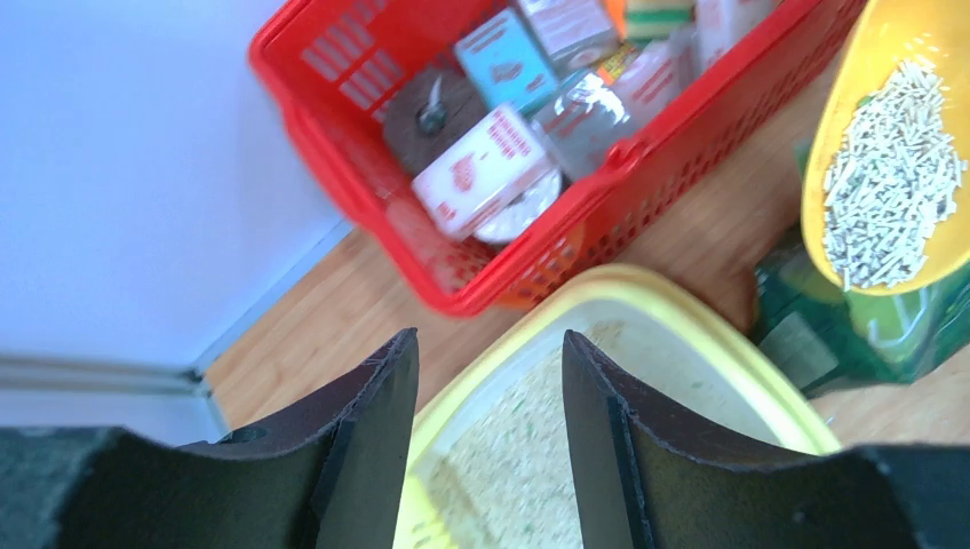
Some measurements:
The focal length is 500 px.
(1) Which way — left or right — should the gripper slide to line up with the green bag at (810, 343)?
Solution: right
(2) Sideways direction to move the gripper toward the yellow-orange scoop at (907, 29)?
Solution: right
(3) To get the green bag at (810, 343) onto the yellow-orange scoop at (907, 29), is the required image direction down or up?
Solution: up
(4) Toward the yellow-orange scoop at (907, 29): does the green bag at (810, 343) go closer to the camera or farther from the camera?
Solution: closer
